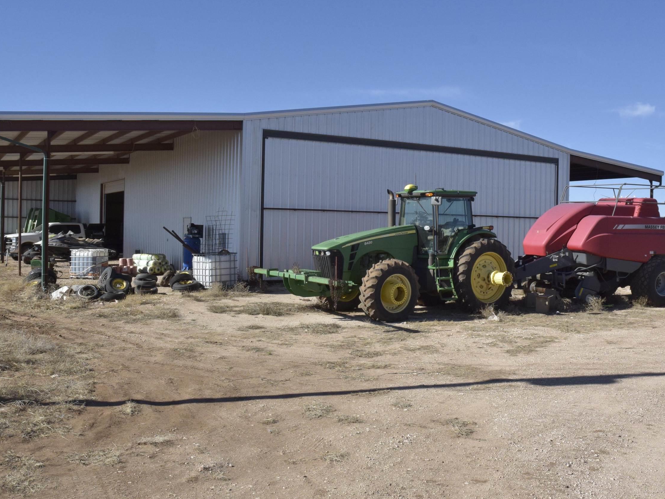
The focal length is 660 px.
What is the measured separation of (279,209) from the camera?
17.8 meters

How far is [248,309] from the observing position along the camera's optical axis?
43.7 feet

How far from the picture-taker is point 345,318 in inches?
481

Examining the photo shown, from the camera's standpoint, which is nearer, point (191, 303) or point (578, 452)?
point (578, 452)

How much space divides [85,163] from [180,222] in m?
7.96

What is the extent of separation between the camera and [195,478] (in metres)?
4.63

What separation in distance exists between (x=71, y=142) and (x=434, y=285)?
48.3ft

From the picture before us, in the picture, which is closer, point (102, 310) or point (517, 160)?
point (102, 310)

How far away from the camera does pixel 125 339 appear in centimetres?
994

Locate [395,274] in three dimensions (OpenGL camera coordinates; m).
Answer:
(1.08, -0.42, -11.42)

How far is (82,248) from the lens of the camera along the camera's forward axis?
74.3 ft

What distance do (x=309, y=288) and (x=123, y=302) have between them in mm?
4467

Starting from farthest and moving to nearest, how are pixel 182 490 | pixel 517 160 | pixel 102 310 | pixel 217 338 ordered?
pixel 517 160, pixel 102 310, pixel 217 338, pixel 182 490

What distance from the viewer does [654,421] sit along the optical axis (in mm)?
6003

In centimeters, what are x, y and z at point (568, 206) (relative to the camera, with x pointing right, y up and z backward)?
(525, 95, -1486)

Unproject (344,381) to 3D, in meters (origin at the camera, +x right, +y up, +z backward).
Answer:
(0.13, -1.49, -7.47)

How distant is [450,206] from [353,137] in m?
7.17

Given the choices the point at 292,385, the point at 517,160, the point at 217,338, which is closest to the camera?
the point at 292,385

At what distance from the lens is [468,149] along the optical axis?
69.8 feet

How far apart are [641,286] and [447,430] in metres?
10.3

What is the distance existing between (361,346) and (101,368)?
12.1 ft

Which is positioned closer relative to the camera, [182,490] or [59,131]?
[182,490]

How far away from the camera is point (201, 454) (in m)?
5.12
